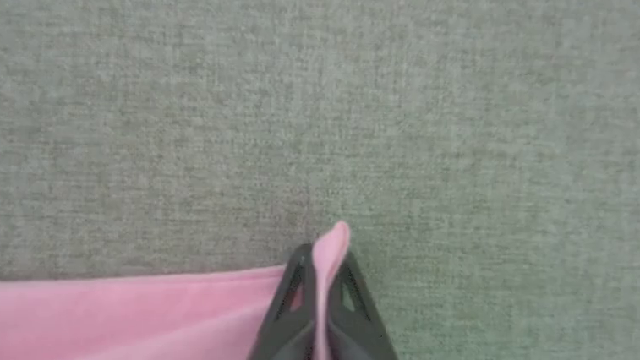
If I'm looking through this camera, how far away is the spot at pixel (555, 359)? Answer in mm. 107 mm
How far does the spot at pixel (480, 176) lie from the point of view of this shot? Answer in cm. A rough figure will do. 10 cm
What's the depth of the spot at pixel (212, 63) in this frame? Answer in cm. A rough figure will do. 10 cm
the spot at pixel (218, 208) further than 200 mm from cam nope
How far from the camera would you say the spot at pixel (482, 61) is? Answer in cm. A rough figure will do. 10 cm
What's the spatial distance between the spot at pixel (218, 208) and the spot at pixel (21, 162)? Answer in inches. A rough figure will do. 2 in
